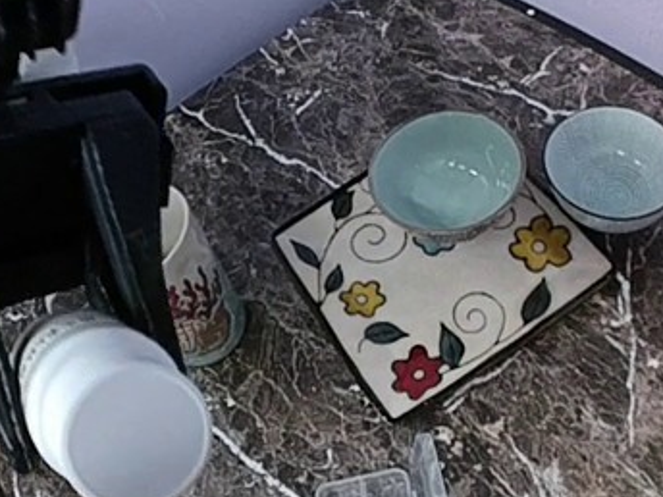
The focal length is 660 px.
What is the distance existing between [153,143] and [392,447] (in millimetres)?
341

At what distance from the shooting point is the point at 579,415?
43.1 cm

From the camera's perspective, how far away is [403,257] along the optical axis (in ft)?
1.744

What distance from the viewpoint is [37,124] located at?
0.159 meters

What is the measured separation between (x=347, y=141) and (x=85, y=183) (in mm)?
485

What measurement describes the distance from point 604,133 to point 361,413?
293 mm

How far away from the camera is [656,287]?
46.7 cm

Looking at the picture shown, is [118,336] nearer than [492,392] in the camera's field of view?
Yes

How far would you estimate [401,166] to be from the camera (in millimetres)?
521

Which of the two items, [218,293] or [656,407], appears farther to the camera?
[218,293]

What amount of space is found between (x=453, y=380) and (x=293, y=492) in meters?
0.137

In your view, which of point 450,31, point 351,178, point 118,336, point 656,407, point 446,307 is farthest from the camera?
point 450,31

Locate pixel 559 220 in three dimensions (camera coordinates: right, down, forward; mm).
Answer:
(181, -22, 504)

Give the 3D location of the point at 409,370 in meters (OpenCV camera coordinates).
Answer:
(0.057, 0.087, 0.471)

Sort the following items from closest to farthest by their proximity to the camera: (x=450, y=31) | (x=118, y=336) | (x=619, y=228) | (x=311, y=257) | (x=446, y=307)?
(x=118, y=336)
(x=619, y=228)
(x=446, y=307)
(x=311, y=257)
(x=450, y=31)

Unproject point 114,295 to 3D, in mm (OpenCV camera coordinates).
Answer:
(-57, 12, 167)

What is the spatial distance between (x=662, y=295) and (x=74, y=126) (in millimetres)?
443

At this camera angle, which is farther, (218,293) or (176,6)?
(176,6)

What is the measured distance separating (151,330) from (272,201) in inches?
18.52

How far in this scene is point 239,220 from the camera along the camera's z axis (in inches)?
24.11

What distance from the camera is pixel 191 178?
66.3cm

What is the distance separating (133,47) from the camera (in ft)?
2.357

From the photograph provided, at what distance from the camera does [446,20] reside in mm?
706
